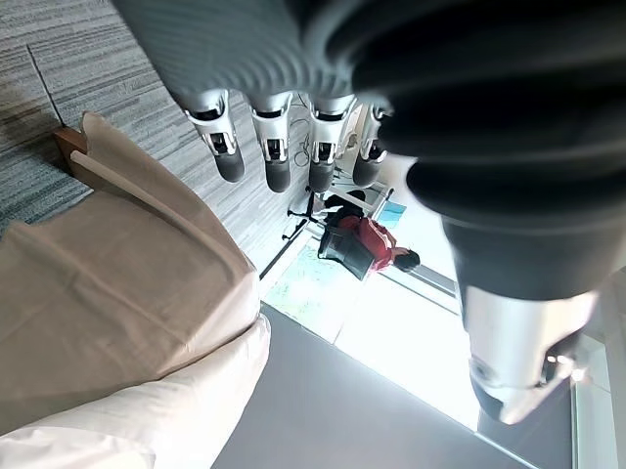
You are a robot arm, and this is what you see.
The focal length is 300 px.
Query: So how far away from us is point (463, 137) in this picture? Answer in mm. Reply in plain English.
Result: I'd say 60 millimetres.
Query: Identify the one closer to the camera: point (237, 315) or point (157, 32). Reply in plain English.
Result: That would be point (157, 32).
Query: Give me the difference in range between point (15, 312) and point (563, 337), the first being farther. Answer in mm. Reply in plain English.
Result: Estimated 324 millimetres.
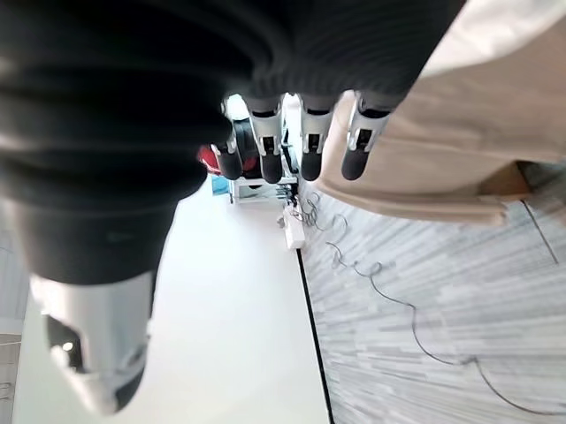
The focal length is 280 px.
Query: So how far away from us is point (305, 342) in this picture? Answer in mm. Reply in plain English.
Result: I'd say 2212 millimetres.
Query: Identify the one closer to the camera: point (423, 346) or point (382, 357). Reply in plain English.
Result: That would be point (423, 346).
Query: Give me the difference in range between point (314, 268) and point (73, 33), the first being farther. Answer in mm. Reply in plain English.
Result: Estimated 2201 millimetres.
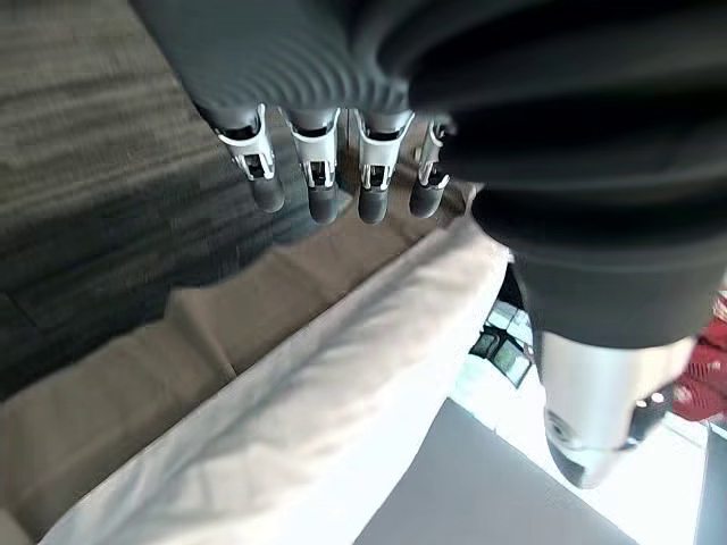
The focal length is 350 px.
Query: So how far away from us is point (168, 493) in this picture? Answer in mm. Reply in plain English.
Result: I'd say 362 millimetres.
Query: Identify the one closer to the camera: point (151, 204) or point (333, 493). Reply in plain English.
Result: That would be point (333, 493).
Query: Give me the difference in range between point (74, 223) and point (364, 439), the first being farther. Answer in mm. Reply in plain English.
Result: Estimated 123 millimetres.
